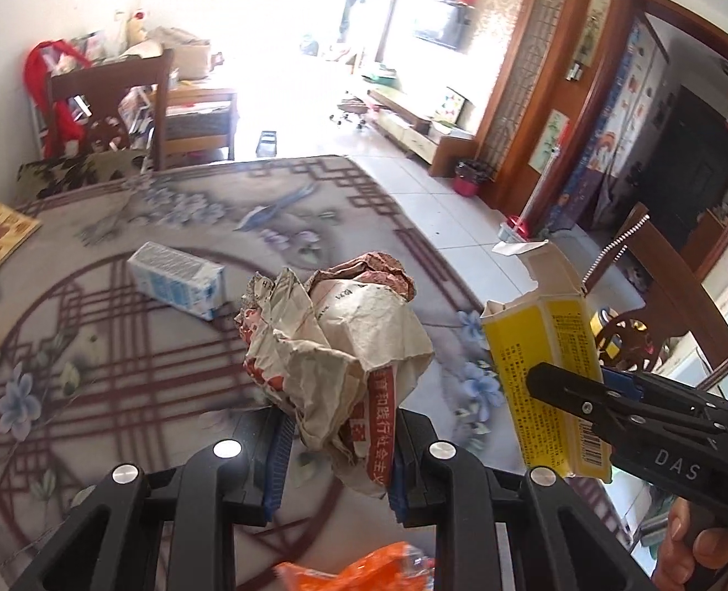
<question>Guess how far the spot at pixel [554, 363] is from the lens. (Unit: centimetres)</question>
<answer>15.7 cm.</answer>
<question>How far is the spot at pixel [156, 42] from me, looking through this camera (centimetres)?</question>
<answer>196.9 cm.</answer>
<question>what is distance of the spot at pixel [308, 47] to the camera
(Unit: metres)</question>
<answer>3.927 m.</answer>
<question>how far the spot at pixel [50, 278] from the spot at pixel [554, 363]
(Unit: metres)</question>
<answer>0.549 m.</answer>
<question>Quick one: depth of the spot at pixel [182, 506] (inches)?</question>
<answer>2.0 in.</answer>
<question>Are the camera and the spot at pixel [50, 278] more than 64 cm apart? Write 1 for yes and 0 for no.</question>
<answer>0</answer>
